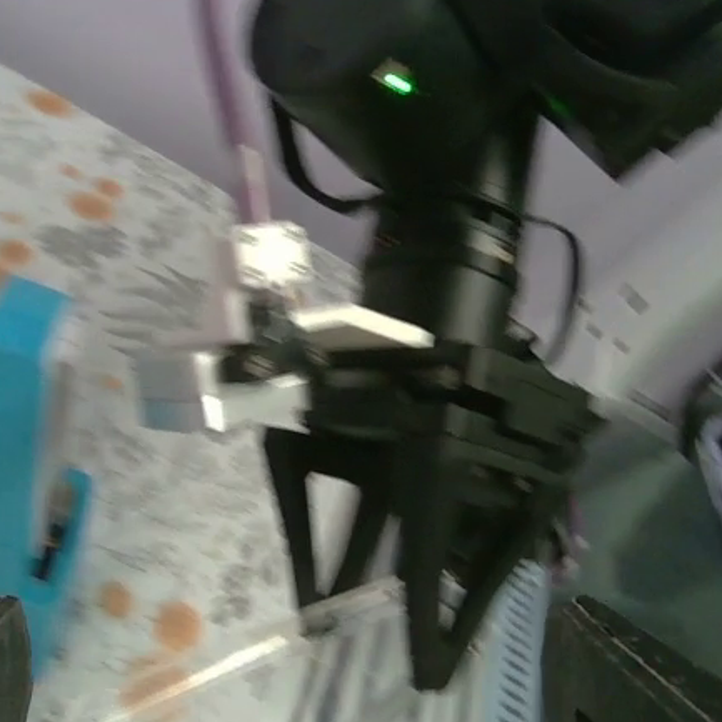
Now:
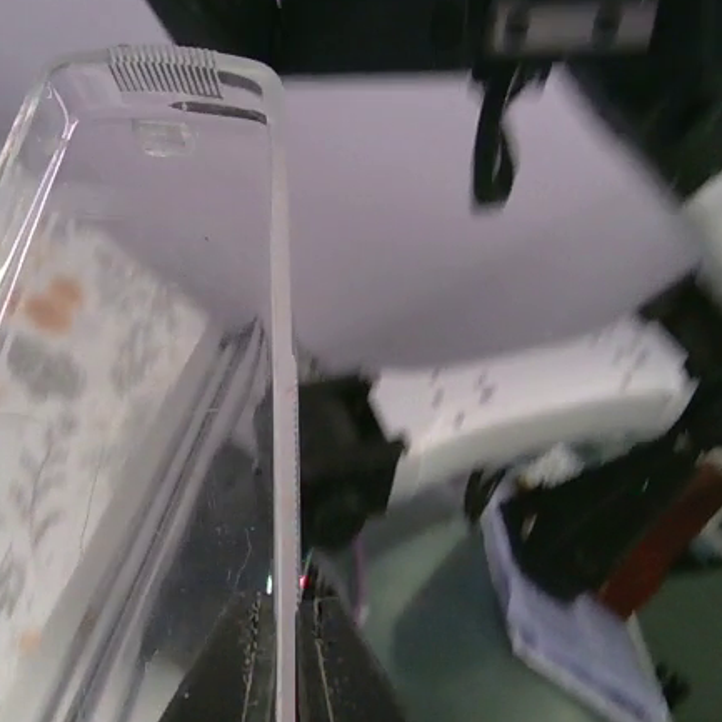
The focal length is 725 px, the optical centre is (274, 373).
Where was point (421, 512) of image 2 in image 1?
[629, 450]
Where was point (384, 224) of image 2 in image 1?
[562, 184]
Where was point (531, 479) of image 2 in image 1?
out of view
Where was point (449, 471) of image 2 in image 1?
[643, 406]
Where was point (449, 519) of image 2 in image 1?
[662, 453]
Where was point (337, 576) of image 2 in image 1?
[554, 511]
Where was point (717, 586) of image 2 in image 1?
out of view
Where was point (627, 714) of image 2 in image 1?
out of view
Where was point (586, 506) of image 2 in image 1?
out of view
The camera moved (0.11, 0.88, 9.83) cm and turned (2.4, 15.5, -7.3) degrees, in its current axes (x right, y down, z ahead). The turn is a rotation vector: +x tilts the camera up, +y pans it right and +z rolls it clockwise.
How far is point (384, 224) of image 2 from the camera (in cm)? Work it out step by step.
Same point in image 1: (562, 184)
Lens distortion: small
With the camera's turn undone = (562, 184) rotated by (-2.4, -15.5, 7.3) degrees = (369, 251)
Shift in y = 251 - 224 = 27 px
Pixels from centre = 251 - 373 = -122 px
Depth = (focal length * move down - pixels from centre * move ahead) / shift = (725 * 0.88 - (-122) * 9.83) / 27 = (638 - (-1199.26)) / 27 = 1837.26 / 27 = 68.0 cm
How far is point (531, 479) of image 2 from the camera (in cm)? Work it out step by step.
Same point in image 1: out of view, so can't triangulate
Estimated depth: about 80.4 cm
